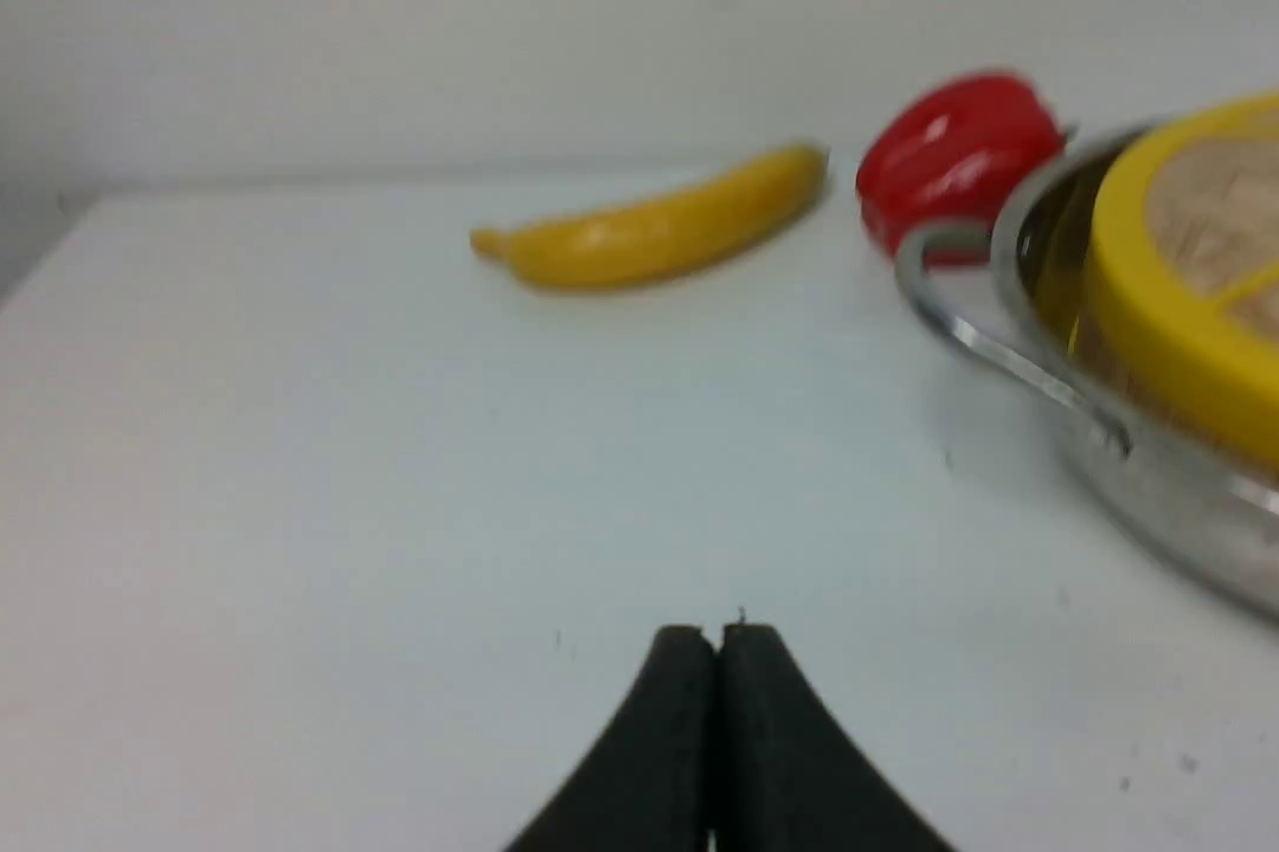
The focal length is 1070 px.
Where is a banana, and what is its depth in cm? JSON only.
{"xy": [655, 224], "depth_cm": 47.6}
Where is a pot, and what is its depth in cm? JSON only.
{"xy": [1177, 496], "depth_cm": 27.7}
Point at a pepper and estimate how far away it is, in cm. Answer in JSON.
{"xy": [951, 149], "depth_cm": 45.0}
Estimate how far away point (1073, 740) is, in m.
0.27
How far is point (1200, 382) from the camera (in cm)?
28.2
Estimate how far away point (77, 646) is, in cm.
32.1
